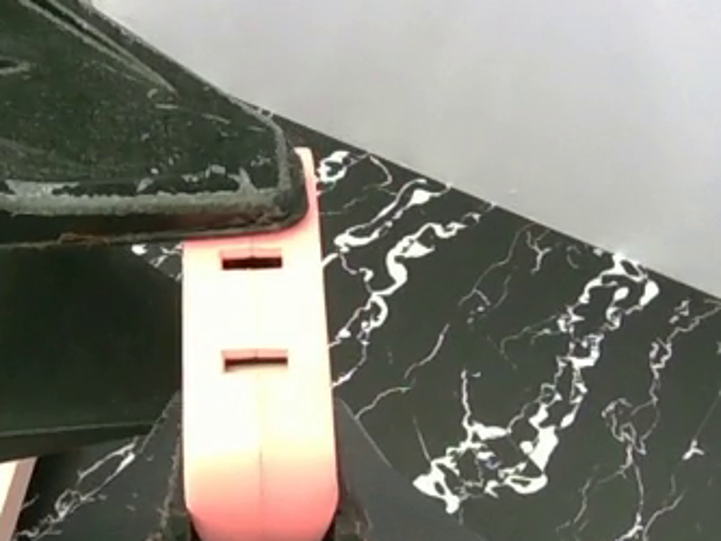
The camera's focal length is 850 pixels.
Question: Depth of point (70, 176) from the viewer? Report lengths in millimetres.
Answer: 96mm

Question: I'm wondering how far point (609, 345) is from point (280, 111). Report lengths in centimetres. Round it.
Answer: 35cm

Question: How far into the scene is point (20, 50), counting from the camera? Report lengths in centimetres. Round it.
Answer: 10cm

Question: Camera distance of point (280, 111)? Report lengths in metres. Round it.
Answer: 0.74m

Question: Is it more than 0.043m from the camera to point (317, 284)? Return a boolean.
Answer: true

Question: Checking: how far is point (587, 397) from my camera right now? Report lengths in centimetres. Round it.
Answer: 52cm

